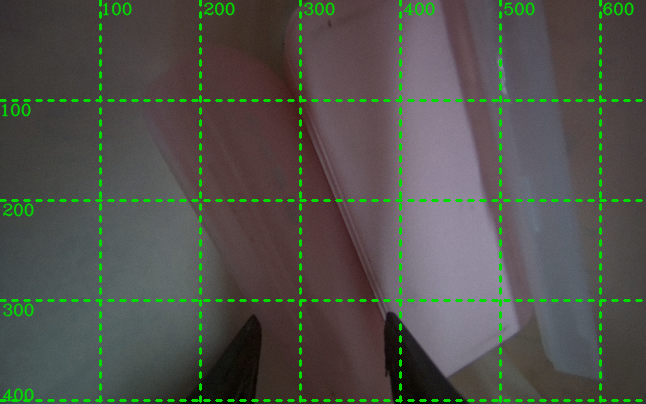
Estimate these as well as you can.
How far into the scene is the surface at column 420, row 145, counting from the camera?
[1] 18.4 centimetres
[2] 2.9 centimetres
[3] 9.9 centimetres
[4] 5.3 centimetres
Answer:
[3]
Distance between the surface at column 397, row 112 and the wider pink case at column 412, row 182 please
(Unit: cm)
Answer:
2.9 centimetres.
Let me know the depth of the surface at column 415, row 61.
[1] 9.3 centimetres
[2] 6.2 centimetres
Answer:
[1]
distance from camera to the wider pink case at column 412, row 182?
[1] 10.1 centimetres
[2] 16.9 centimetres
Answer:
[1]
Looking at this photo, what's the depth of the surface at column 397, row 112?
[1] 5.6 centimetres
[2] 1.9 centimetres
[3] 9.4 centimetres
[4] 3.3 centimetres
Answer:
[3]
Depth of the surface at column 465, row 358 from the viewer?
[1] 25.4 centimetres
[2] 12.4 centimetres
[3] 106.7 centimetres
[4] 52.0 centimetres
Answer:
[2]
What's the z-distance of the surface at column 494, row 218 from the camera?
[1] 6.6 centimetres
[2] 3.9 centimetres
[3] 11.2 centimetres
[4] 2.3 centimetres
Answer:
[3]
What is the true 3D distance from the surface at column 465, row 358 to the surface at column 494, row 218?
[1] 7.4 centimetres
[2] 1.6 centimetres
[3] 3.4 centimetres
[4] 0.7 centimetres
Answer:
[1]
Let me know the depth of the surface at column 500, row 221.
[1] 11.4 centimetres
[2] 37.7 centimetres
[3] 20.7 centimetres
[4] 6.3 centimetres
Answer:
[1]
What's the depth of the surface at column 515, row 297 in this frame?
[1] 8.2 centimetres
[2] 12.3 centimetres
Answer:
[2]
